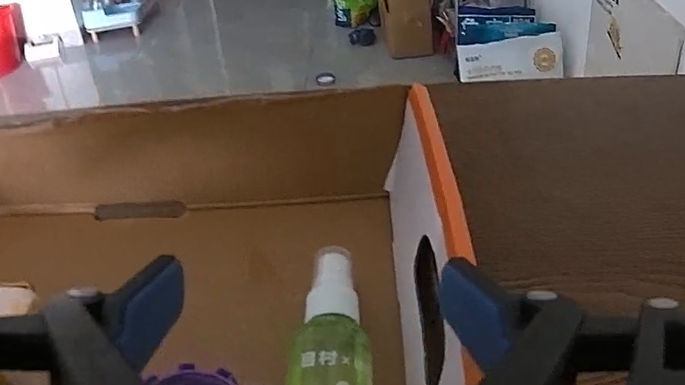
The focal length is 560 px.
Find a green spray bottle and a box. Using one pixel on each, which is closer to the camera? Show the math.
Green spray bottle: at (331, 353), depth ≈ 19.8 cm
Box: at (406, 40), depth ≈ 212.6 cm
Depths: 19.8 < 212.6
Closer: green spray bottle
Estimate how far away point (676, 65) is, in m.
0.861
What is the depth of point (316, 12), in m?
2.723
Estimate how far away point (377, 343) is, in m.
0.236
